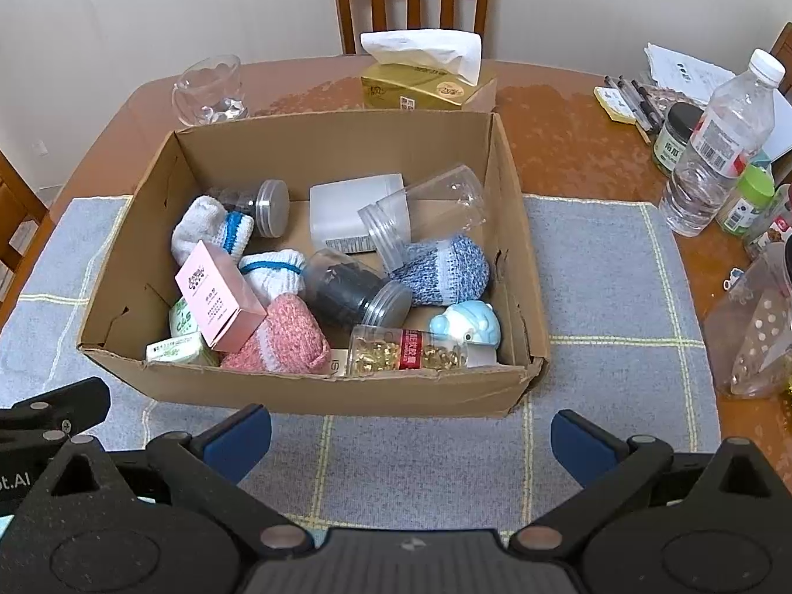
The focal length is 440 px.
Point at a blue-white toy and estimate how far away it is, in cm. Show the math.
Position in the image: (471, 322)
Edges: (436, 316), (500, 325)
Size in pixels = √((500 − 436)² + (325 − 316)²) = 65 px
Physical size ≈ 4.5 cm
Depth = focal length × physical size ÷ size in pixels = 440 × 4.5 ÷ 65 = 30.5 cm
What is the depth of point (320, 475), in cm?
28.3
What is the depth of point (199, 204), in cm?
31.1
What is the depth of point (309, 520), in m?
0.268
